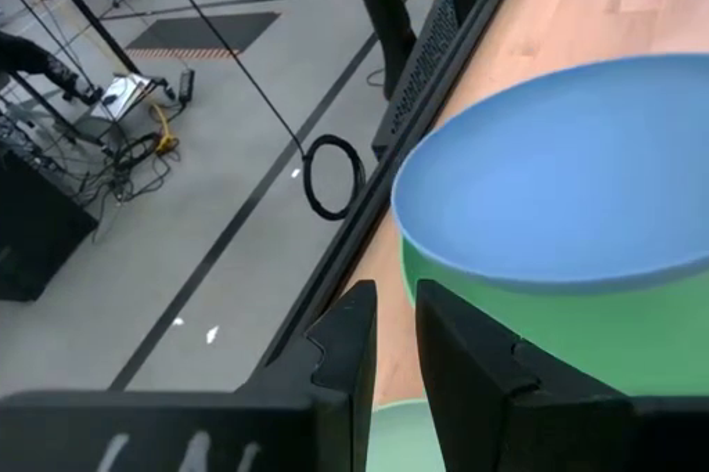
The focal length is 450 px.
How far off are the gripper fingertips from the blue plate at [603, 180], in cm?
17.9 cm

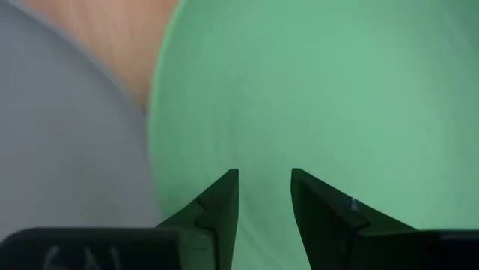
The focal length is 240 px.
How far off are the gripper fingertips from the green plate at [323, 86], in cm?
7.5 cm

